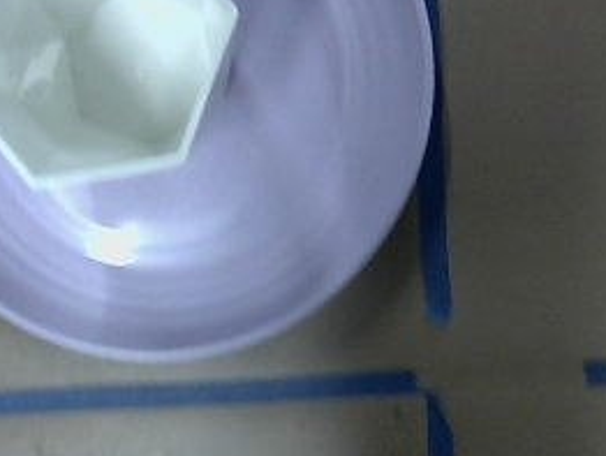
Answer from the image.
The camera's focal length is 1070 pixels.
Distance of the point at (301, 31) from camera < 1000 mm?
yes
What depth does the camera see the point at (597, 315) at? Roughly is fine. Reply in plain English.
Relative to the camera, the point at (597, 315) sits at a depth of 427 mm.
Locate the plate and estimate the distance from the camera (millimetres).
(285, 228), 410 mm
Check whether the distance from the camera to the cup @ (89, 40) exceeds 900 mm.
no
